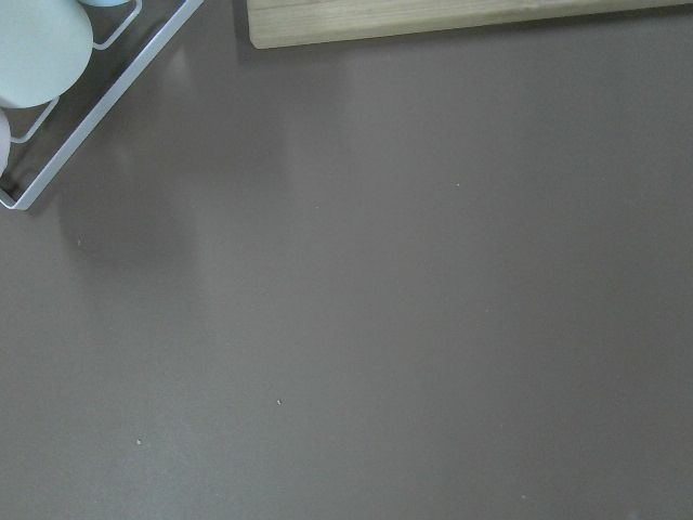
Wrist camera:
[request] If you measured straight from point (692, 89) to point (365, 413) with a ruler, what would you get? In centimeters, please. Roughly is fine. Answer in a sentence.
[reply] The real-world distance between point (692, 89) and point (365, 413) is approximately 32 cm.
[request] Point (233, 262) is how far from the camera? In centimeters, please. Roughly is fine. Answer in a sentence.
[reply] From the lens, point (233, 262) is about 37 cm away.
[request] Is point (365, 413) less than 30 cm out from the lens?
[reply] No
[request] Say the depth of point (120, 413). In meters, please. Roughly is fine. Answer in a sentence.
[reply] Seen from the camera, point (120, 413) lies at a depth of 0.38 m.
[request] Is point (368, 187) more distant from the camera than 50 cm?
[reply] No
